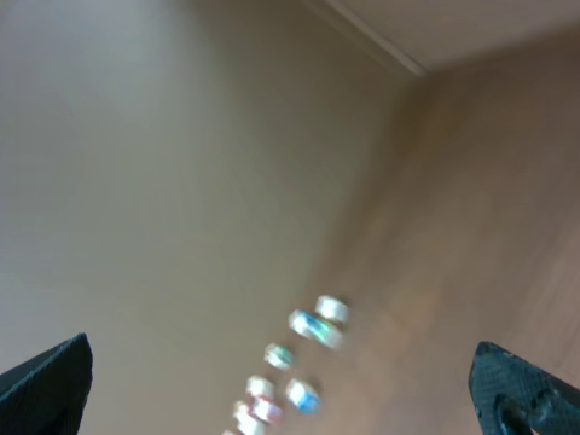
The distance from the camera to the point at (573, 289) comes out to 38.9 centimetres.
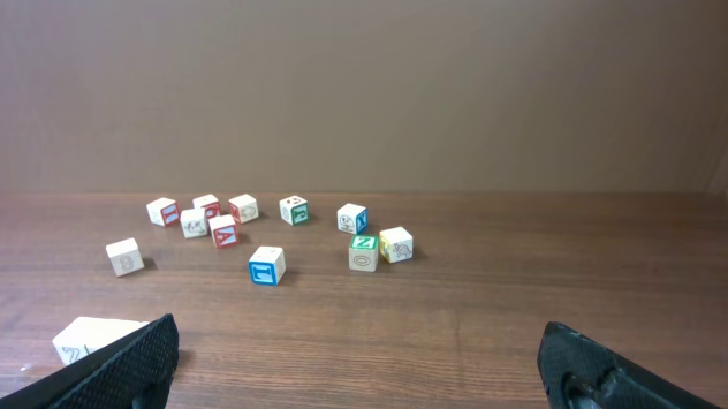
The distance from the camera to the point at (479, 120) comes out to 58.3 centimetres.
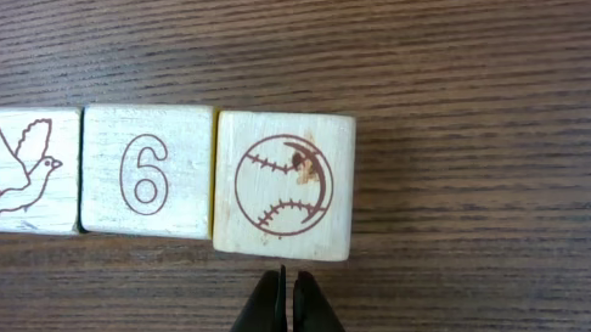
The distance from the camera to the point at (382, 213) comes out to 11.1 centimetres.
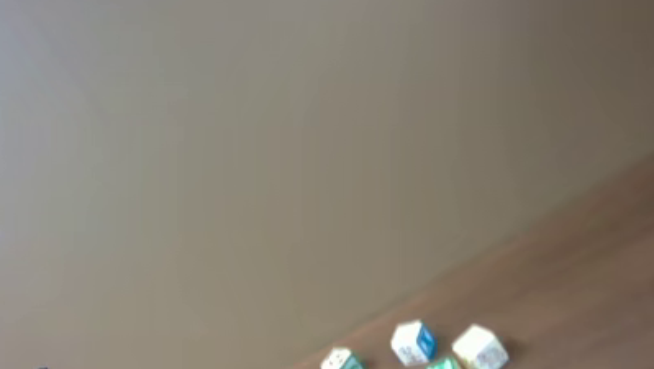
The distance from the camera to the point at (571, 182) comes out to 63.8 centimetres.
